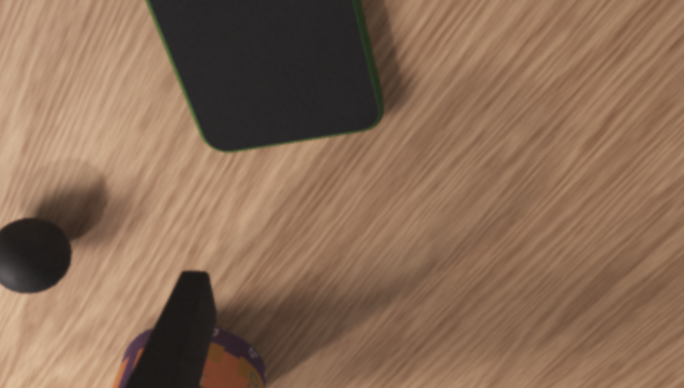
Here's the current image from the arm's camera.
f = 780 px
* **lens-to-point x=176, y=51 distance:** 0.266 meters
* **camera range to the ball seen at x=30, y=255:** 0.303 meters
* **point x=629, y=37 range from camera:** 0.260 meters
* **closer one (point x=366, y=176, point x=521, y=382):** point x=366, y=176
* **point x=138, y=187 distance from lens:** 0.313 meters
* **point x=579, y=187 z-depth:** 0.299 meters
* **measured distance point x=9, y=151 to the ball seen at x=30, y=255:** 0.040 meters
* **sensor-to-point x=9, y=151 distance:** 0.306 meters
